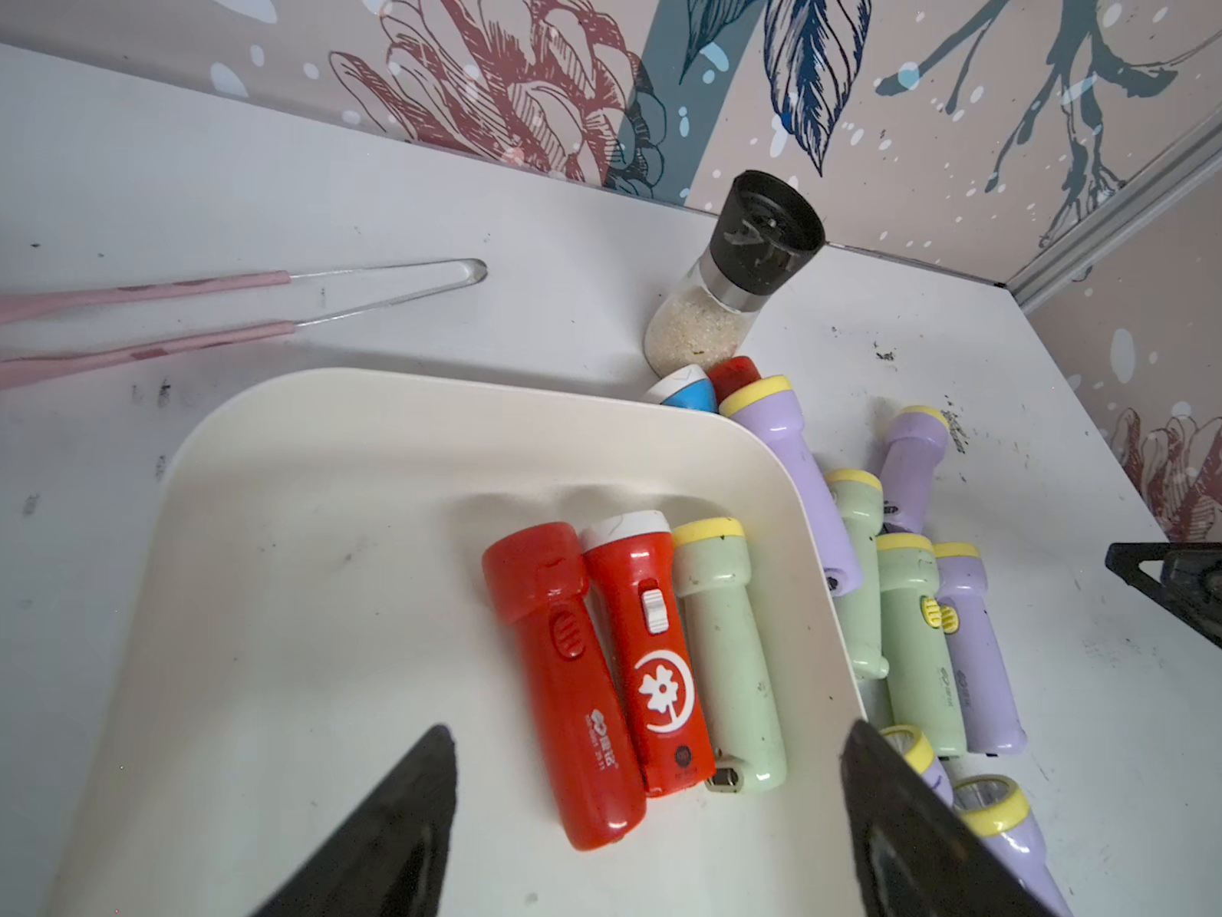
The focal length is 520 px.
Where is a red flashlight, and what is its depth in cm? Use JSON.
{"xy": [535, 561], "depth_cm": 22.3}
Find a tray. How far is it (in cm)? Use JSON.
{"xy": [314, 638], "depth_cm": 21.5}
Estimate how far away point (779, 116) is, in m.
0.480
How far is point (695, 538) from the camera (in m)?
0.267
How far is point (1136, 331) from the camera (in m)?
0.657
